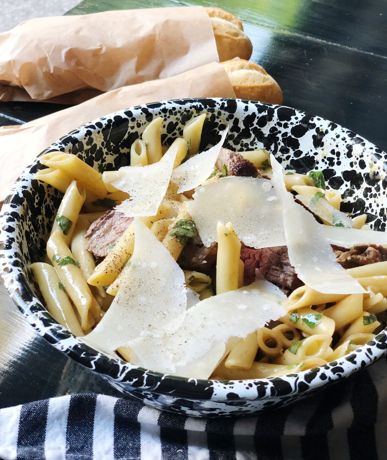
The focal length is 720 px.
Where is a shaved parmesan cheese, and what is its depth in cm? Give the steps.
Pixel: (211, 330)
Edges: (135, 364), (281, 292)
Size in the image = √((281 − 135)² + (364 − 292)²) = 163 px
True size ≈ 7.6 cm
Depth = focal length × true size / size in the image = 720 × 7.6 / 163 = 33.6 cm
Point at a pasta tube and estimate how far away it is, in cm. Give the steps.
Pixel: (73, 281)
Edges: (51, 234), (93, 324)
Size in the image = √((93 − 51)² + (324 − 234)²) = 99 px
True size ≈ 5.2 cm
Depth = focal length × true size / size in the image = 720 × 5.2 / 99 = 37.8 cm
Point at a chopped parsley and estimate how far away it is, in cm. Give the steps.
Pixel: (184, 230)
Edges: (170, 235), (195, 226)
Size in the image = √((195 − 170)² + (235 − 226)²) = 27 px
True size ≈ 1.4 cm
Depth = focal length × true size / size in the image = 720 × 1.4 / 27 = 37.3 cm
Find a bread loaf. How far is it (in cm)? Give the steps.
Pixel: (252, 82)
Edges: (221, 62), (282, 101)
Size in the image = √((282 − 221)² + (101 − 62)²) = 72 px
True size ≈ 5.4 cm
Depth = focal length × true size / size in the image = 720 × 5.4 / 72 = 54.0 cm
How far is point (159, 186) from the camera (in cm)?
40.1
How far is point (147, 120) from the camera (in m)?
0.45
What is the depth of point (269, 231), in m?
0.38
